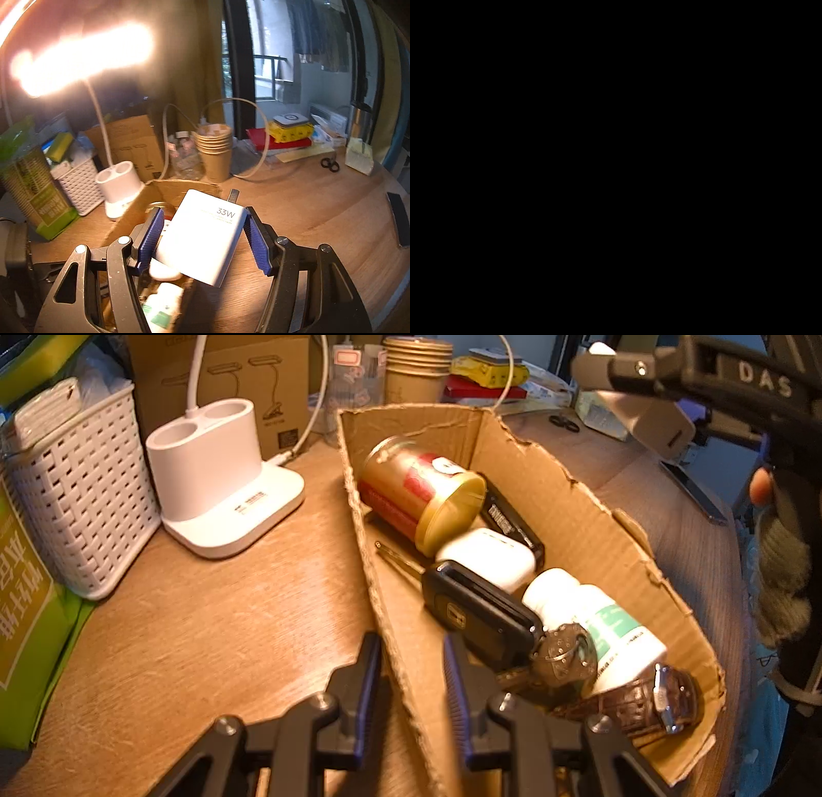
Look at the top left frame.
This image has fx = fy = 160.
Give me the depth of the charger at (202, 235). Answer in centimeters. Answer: roughly 8.9 cm
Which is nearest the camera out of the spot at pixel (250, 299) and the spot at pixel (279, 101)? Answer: the spot at pixel (250, 299)
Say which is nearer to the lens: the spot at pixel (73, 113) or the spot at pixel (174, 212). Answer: the spot at pixel (174, 212)
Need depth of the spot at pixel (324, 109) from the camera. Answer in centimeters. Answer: roughly 150.6 cm
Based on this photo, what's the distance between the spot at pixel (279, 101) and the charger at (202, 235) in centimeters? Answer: roughly 230.0 cm
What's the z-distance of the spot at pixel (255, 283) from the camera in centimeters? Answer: roughly 16.2 cm
